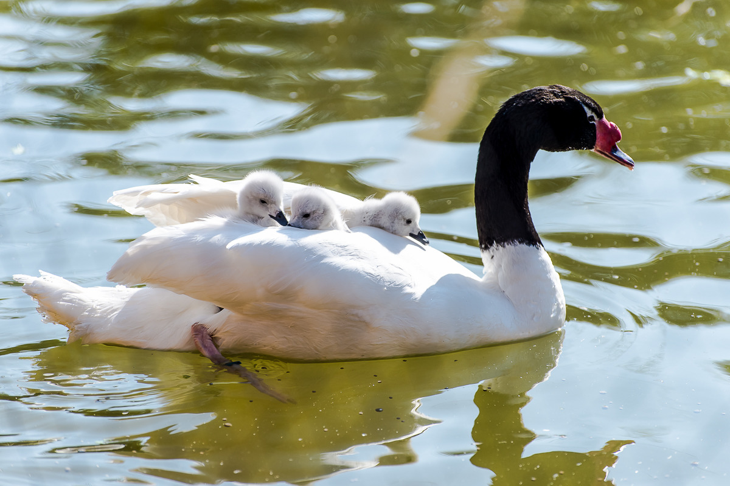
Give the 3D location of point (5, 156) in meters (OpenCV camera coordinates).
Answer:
(-2.78, -0.67, 14.11)

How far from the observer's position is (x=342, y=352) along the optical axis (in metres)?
9.27

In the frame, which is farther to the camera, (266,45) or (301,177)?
(266,45)

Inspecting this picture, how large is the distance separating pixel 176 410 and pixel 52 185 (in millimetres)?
5060

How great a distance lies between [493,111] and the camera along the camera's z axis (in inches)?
636

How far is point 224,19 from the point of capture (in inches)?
797

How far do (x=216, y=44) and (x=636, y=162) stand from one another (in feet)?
20.1

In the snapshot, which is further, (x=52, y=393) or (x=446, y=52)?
(x=446, y=52)

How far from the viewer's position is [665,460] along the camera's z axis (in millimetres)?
7789

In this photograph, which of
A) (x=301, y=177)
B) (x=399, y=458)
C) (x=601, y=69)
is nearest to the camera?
(x=399, y=458)

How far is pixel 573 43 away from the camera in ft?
62.6

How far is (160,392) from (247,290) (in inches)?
27.1

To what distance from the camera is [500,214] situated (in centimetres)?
1014

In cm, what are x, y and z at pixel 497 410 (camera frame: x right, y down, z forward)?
(63, 80, 866)

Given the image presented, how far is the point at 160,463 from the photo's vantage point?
757cm

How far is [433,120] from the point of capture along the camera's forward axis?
15.9 meters

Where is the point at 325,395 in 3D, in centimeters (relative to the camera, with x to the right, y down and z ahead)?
(-19, 74, 887)

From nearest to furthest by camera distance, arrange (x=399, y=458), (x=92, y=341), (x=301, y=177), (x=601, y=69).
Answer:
1. (x=399, y=458)
2. (x=92, y=341)
3. (x=301, y=177)
4. (x=601, y=69)

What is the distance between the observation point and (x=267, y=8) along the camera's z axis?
68.6 feet

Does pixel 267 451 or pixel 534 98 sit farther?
pixel 534 98

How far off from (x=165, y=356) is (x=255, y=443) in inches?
64.1

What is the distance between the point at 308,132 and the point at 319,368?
618cm

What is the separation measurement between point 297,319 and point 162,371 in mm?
803
